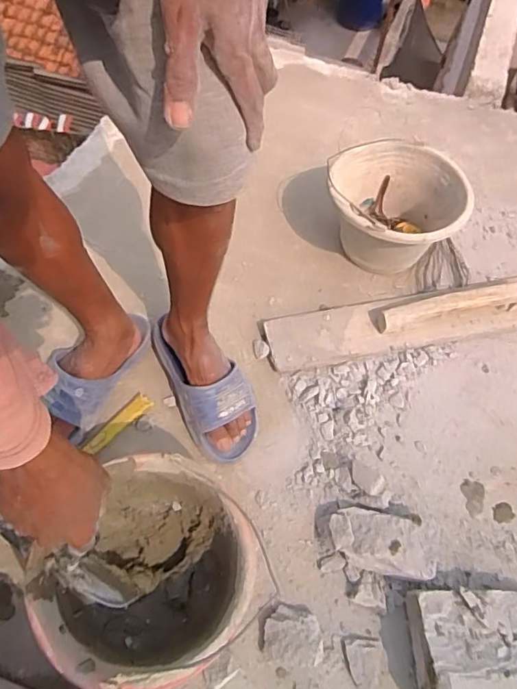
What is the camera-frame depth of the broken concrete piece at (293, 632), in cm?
67.7
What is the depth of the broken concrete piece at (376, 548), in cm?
74.3
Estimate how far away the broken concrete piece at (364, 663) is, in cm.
67.3
